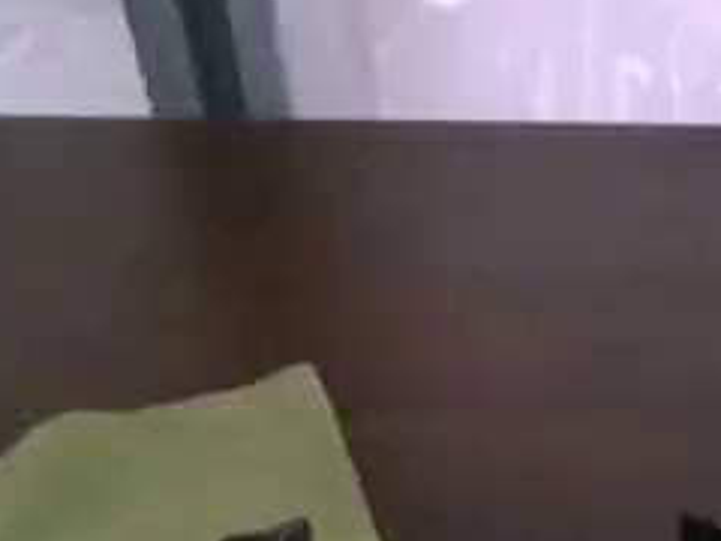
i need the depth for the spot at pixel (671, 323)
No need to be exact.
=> It's roughly 30 centimeters from the lens.
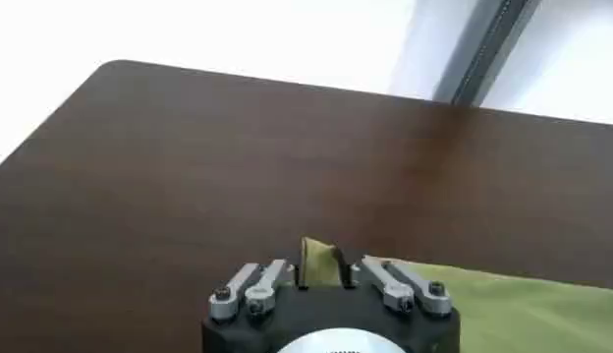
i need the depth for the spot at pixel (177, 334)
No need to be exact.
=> It's roughly 19 centimeters from the lens.
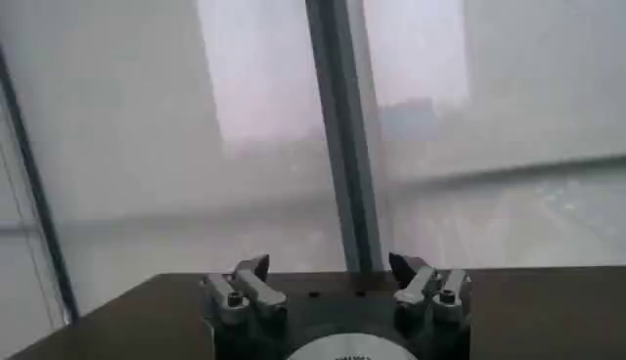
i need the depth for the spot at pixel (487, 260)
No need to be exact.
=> It's roughly 75 centimeters from the lens.
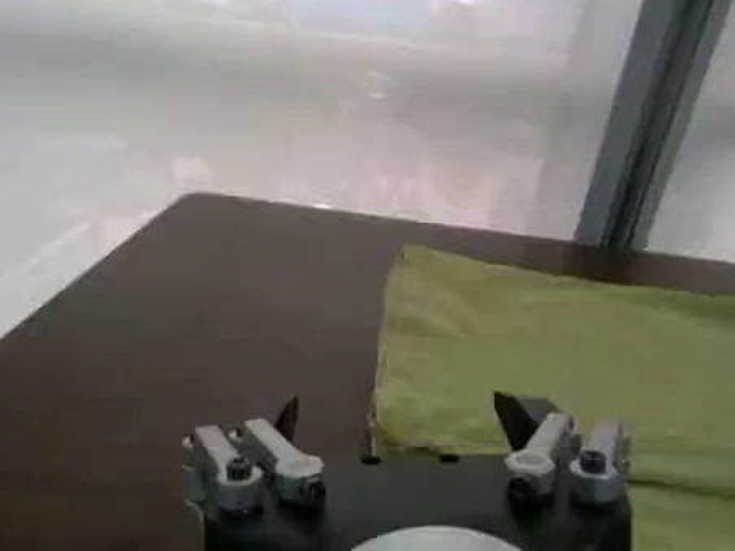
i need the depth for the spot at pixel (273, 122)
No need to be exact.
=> It's roughly 70 centimeters from the lens.
